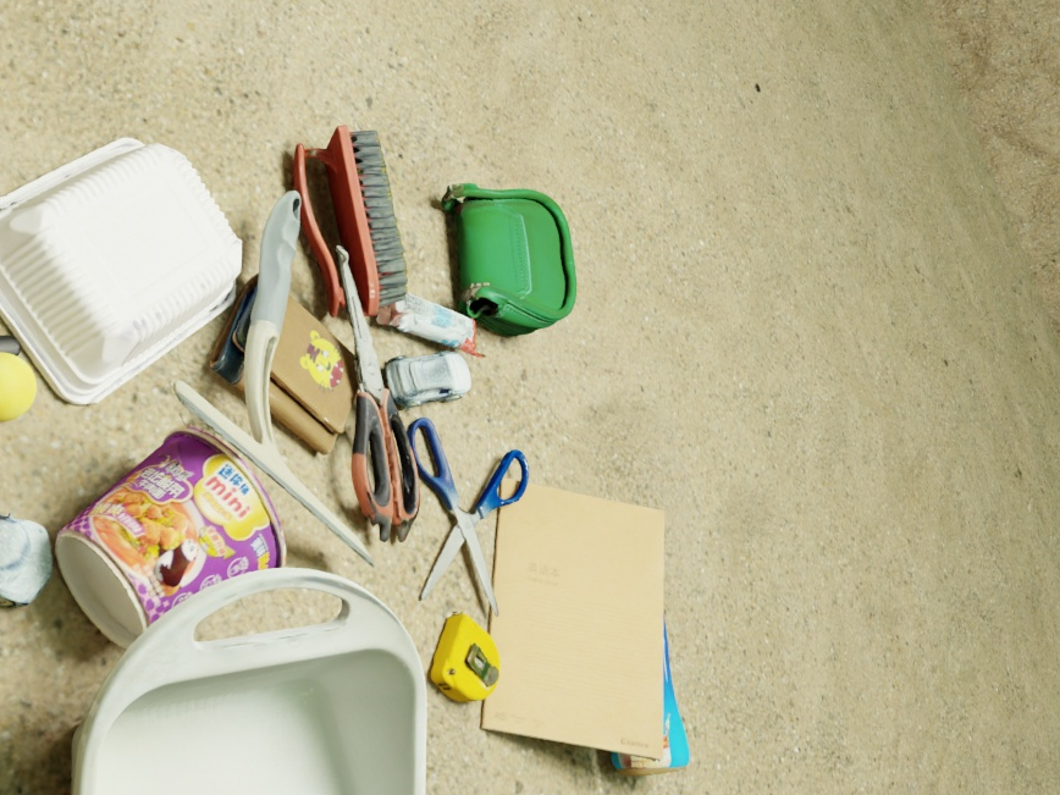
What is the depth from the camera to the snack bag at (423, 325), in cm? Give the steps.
Edges: (377, 320), (483, 355)
True span across the view ≈ 9.2 cm
Span in the image = √((483 - 377)² + (355 - 320)²) = 112 px
Focal length ≈ 1120 px
Distance from the camera = focal length · true span / span in the image = 1120 · 9.2 / 112 = 92.0 cm
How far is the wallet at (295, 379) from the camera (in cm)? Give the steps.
Edges: (225, 323), (350, 418)
True span across the view ≈ 11.4 cm
Span in the image = √((350 - 225)² + (418 - 323)²) = 157 px
Distance from the camera = focal length · true span / span in the image = 1120 · 11.4 / 157 = 81.3 cm
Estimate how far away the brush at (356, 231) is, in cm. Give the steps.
Edges: (337, 126), (386, 323)
True span across the view ≈ 15.8 cm
Span in the image = √((386 - 337)² + (323 - 126)²) = 203 px
Distance from the camera = focal length · true span / span in the image = 1120 · 15.8 / 203 = 87.2 cm
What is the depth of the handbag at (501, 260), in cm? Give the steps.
Edges: (509, 189), (509, 336)
True span across the view ≈ 13.0 cm
Span in the image = 336 - 189 = 147 px
Distance from the camera = focal length · true span / span in the image = 1120 · 13.0 / 147 = 99.0 cm
